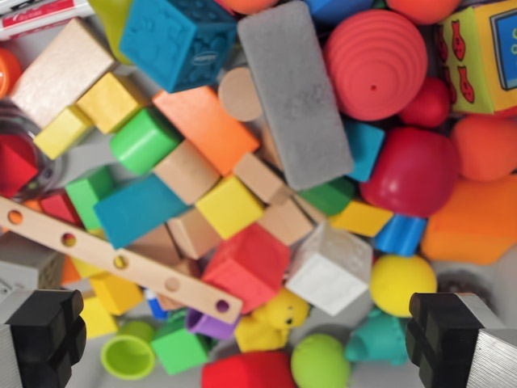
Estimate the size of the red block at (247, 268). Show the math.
Physical size ≈ 6.6 cm
Opposite edges: (227, 292), (274, 237)
Apparent size = √((274 − 227)² + (292 − 237)²) = 72 px
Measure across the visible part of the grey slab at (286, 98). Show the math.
Physical size ≈ 5.2 cm
Opposite edges: (262, 106), (330, 85)
Apparent size = √((330 − 262)² + (106 − 85)²) = 71 px
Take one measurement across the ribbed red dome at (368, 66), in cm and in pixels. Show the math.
Physical size ≈ 7.2 cm
Opposite edges: (331, 79), (425, 48)
Apparent size = √((425 − 331)² + (79 − 48)²) = 99 px
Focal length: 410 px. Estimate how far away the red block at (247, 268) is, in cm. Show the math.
Depth = focal length × physical size / apparent size = 410 × 6.6 / 72 = 37.6 cm
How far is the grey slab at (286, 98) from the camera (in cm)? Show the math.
Depth = focal length × physical size / apparent size = 410 × 5.2 / 71 = 30.0 cm
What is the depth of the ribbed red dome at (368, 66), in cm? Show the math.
Depth = focal length × physical size / apparent size = 410 × 7.2 / 99 = 29.8 cm
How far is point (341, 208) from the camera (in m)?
0.36
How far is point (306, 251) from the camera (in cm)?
38.0
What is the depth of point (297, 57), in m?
0.29
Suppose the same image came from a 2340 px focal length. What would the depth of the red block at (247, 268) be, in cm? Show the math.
Depth = focal length × physical size / apparent size = 2340 × 6.6 / 72 = 214.5 cm
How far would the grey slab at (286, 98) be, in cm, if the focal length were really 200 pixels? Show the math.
Depth = focal length × physical size / apparent size = 200 × 5.2 / 71 = 14.6 cm
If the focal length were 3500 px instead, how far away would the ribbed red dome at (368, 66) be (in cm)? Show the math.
Depth = focal length × physical size / apparent size = 3500 × 7.2 / 99 = 254.5 cm
